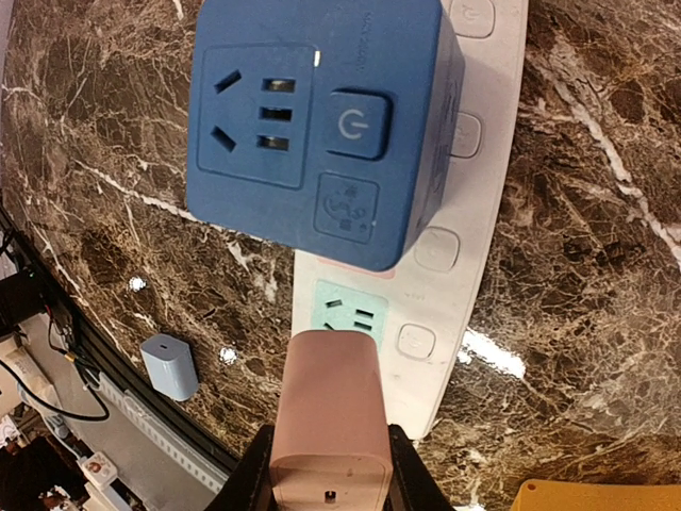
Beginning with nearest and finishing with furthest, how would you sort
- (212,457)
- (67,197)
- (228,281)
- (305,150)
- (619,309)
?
(305,150)
(619,309)
(228,281)
(67,197)
(212,457)

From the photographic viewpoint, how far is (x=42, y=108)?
27.2 cm

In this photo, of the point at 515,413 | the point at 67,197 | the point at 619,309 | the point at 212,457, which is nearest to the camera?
the point at 619,309

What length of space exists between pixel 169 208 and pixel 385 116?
20.0cm

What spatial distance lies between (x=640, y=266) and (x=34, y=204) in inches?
21.31

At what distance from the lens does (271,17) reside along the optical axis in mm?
66

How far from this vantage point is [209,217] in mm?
90

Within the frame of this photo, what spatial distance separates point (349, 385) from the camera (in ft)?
0.278

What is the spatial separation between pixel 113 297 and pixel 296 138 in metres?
0.309

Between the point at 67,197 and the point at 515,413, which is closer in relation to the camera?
the point at 515,413

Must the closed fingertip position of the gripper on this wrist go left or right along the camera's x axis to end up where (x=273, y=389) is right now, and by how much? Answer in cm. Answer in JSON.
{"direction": "left", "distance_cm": 4.0}

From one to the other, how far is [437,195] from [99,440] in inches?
28.41

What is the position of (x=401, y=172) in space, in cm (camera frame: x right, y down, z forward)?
(1.3, -1.6, 6.7)

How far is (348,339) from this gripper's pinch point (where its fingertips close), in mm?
30

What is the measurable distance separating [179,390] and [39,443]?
9.134 feet

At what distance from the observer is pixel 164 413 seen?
33.8 centimetres

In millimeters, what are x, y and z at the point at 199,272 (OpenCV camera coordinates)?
(-87, 10, 233)

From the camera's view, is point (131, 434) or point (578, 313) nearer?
point (578, 313)

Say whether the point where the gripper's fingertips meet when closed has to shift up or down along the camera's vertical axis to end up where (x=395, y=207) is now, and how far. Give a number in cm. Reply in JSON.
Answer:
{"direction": "up", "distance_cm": 6.1}

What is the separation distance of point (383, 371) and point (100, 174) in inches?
10.19

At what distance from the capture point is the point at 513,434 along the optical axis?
0.571 ft

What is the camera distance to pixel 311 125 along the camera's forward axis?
7.0 centimetres

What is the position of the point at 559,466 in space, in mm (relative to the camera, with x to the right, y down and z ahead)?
(140, 129, 167)

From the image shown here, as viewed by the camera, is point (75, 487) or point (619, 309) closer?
point (619, 309)

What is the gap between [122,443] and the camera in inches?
17.89

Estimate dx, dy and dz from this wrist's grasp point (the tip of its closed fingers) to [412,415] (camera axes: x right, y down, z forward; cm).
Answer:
(3.8, 2.3, 6.5)

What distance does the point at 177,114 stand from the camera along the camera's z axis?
197 millimetres
